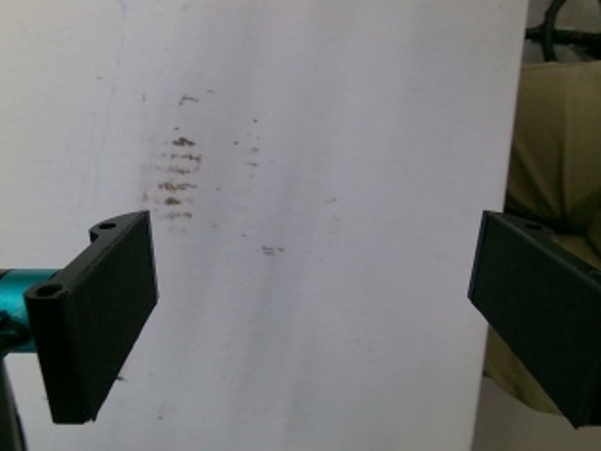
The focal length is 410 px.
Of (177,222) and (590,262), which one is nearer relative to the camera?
(177,222)

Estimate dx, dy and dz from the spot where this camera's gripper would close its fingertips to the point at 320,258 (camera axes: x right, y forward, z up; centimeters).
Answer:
(1.1, 18.4, -1.6)

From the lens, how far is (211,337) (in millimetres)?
295

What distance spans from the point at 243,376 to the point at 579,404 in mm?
250

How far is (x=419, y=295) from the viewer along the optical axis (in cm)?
29.6

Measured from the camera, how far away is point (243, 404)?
29.2cm

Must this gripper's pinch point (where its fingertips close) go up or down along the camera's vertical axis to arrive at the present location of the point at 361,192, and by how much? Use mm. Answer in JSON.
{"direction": "up", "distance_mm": 31}

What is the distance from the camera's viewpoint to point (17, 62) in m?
0.31

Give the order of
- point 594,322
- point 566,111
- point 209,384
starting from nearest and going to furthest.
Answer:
point 594,322 → point 209,384 → point 566,111

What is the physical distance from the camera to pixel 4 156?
0.30 meters

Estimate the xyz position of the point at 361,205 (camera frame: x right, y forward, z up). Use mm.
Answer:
(44, 299, 14)

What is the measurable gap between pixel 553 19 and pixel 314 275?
99.4 cm

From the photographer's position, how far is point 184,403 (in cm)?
29.3

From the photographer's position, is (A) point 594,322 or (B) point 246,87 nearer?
(A) point 594,322

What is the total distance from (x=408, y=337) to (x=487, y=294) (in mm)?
203

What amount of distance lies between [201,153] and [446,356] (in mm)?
230

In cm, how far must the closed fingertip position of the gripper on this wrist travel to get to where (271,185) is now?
19.2

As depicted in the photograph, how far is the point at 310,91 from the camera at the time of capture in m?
0.30

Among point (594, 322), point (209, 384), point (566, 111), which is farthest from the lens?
point (566, 111)

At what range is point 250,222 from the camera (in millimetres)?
300

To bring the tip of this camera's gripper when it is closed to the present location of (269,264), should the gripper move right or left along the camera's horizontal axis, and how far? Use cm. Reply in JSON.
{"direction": "left", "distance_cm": 2.6}

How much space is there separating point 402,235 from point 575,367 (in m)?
0.23

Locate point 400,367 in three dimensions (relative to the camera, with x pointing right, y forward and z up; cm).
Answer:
(7.1, 29.4, -10.1)

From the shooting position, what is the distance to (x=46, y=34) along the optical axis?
30.7 centimetres

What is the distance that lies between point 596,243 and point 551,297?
0.44 meters

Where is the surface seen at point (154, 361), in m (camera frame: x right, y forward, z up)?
(-0.108, 0.294, -0.101)
